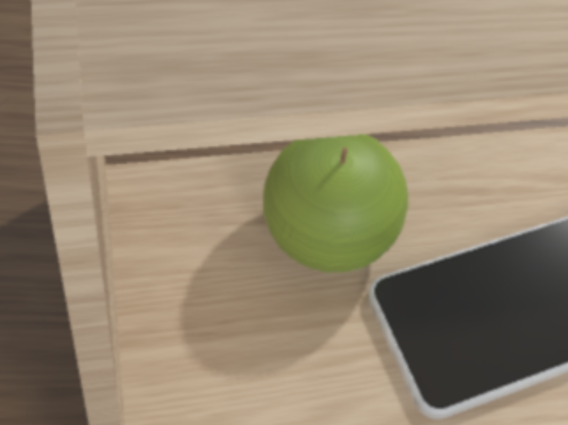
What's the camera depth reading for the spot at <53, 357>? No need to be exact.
0.56 m

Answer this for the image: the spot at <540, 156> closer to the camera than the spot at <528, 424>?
no

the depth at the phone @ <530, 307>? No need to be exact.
0.56 m

